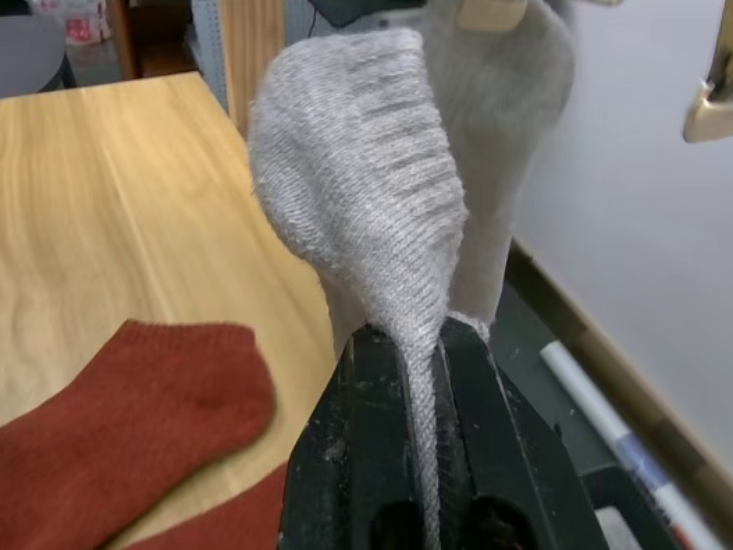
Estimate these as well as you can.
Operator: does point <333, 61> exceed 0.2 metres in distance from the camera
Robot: no
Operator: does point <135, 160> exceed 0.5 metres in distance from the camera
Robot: no
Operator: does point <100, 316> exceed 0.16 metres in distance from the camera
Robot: yes
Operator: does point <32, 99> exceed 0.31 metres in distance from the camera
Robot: yes
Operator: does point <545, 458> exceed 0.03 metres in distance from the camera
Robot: yes
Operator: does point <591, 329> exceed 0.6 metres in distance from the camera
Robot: yes
